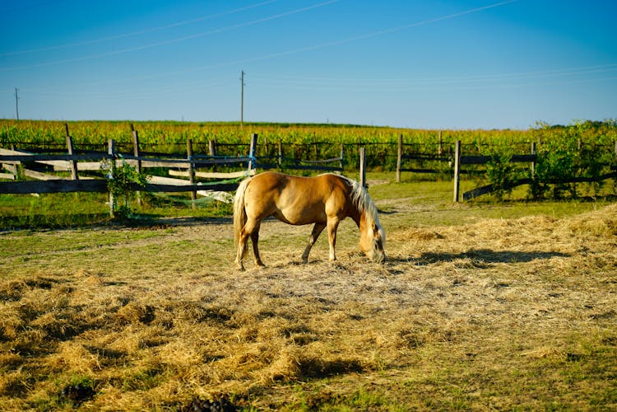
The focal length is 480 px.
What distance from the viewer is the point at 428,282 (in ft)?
21.1

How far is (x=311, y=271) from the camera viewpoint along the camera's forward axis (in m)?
6.87

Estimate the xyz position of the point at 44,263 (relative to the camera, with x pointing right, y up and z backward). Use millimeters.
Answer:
(-4044, -877, -7410)

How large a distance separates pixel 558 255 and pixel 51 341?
7.29m

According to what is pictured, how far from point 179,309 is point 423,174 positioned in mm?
18468

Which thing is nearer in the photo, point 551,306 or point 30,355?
point 30,355

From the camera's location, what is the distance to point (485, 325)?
4934mm

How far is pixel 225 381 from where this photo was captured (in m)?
3.64

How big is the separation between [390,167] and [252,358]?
2246cm

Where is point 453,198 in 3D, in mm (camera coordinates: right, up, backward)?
(4564, 220, -15188)

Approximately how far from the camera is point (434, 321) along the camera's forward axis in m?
5.05

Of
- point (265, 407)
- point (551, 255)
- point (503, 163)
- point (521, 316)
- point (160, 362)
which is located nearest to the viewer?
point (265, 407)

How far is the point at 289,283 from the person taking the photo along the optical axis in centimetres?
630

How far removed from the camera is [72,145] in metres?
14.4

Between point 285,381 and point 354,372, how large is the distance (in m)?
0.57

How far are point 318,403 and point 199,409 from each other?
805 mm

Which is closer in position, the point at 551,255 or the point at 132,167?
the point at 551,255

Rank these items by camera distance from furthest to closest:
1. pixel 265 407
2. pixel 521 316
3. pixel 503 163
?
1. pixel 503 163
2. pixel 521 316
3. pixel 265 407

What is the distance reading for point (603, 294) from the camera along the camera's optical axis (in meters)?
5.94

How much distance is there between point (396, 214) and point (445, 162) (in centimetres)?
1289

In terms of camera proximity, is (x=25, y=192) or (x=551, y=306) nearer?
(x=551, y=306)

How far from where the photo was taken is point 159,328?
464 centimetres

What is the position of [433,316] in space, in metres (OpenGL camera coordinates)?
(1.34, -1.18, -5.20)
